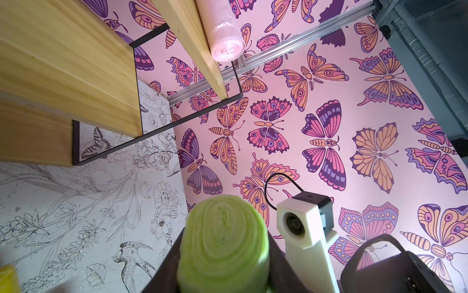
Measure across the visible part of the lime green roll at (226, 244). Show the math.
Physical size ≈ 3.8 cm
Opposite edges: (180, 244), (268, 244)
Apparent size = 268 - 180 = 88 px
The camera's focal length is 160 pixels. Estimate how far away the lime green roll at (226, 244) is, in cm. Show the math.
Depth = focal length * physical size / apparent size = 160 * 3.8 / 88 = 6.9 cm
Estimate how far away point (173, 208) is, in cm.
60.3
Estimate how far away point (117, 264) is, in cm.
36.3
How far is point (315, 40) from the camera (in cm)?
71.1
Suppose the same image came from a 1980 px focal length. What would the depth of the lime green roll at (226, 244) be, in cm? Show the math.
Depth = focal length * physical size / apparent size = 1980 * 3.8 / 88 = 85.5 cm
